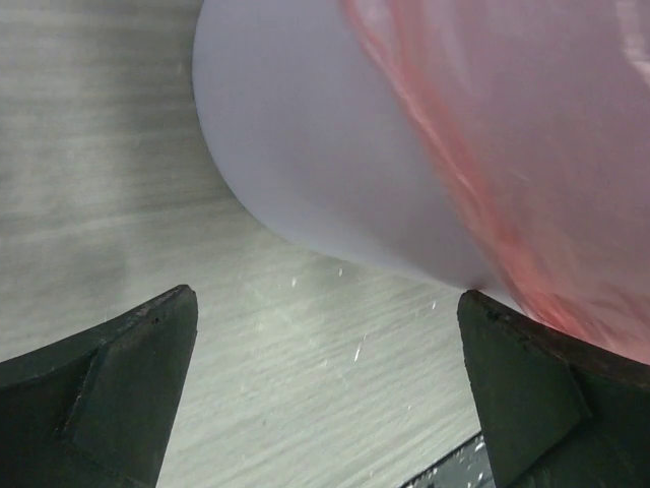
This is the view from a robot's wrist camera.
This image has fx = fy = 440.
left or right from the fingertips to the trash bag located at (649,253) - right
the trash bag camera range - 9.5 centimetres
